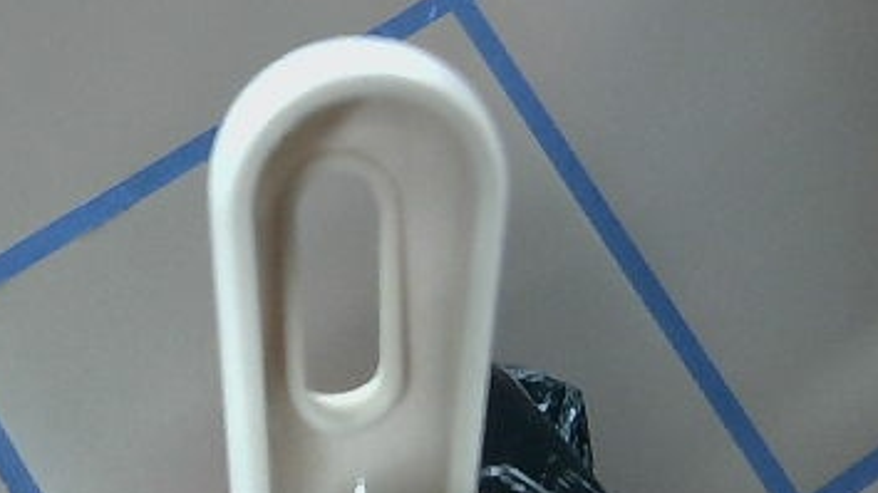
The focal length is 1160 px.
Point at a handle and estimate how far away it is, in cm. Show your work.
Location: (350, 481)
Edges: (229, 459), (474, 459)
Size in the image = 474 - 229 = 245 px
Physical size ≈ 3.2 cm
Distance from the camera = focal length × physical size / size in the image = 1160 × 3.2 / 245 = 15.2 cm
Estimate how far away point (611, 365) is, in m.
0.451
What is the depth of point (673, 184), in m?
0.476
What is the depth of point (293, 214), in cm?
13.6
